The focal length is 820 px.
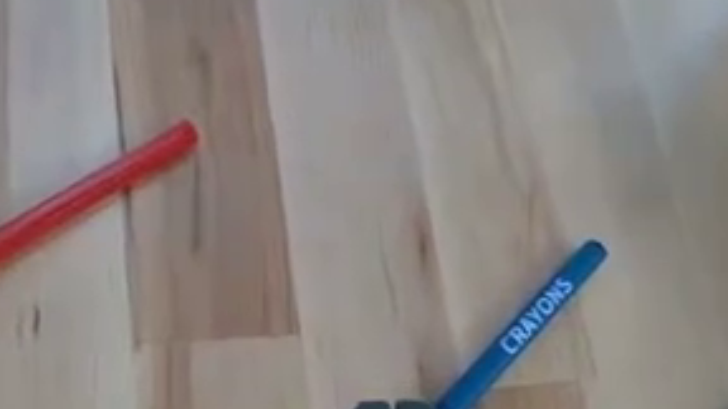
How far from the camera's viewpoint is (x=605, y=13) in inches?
11.91

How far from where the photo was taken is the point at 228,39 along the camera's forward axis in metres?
0.24

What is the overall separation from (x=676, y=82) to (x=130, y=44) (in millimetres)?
187

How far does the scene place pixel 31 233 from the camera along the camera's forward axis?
19.8cm

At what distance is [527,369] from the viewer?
0.23 metres

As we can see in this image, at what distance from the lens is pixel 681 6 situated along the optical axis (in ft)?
1.04

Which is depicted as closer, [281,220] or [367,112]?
[281,220]

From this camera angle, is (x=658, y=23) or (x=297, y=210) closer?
(x=297, y=210)

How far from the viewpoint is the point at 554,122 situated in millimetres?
273

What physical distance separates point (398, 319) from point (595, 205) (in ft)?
0.27

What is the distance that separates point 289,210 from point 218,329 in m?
0.04

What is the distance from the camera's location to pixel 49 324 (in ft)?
0.63

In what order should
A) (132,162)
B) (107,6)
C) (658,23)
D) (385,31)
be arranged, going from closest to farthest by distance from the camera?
(132,162)
(107,6)
(385,31)
(658,23)

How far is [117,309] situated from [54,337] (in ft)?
0.05

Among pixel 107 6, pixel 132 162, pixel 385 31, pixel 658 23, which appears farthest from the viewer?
pixel 658 23

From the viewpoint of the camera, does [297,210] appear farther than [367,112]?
No

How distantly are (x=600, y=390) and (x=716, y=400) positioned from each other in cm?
4.1

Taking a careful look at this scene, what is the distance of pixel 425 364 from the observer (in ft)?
0.73

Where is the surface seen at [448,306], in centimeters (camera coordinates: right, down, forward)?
(2.4, 2.9, 23.1)

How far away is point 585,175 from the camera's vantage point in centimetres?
26.8

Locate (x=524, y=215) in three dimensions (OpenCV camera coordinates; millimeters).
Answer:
(48, 4, 254)

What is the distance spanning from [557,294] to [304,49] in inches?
4.10

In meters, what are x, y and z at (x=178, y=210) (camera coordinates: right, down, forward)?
(-0.049, 0.002, 0.216)
